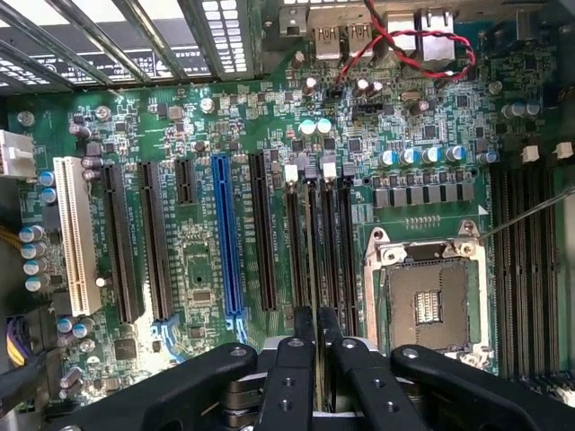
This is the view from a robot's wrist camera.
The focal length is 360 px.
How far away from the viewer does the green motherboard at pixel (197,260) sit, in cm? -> Approx. 20.8 centimetres.
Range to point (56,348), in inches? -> Approx. 7.8 inches.
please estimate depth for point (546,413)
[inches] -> Approx. 2.9 inches.
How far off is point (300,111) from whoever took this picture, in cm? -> Approx. 20.6 centimetres.
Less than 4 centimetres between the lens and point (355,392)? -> Nope.
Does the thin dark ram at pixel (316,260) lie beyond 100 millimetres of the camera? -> Yep.
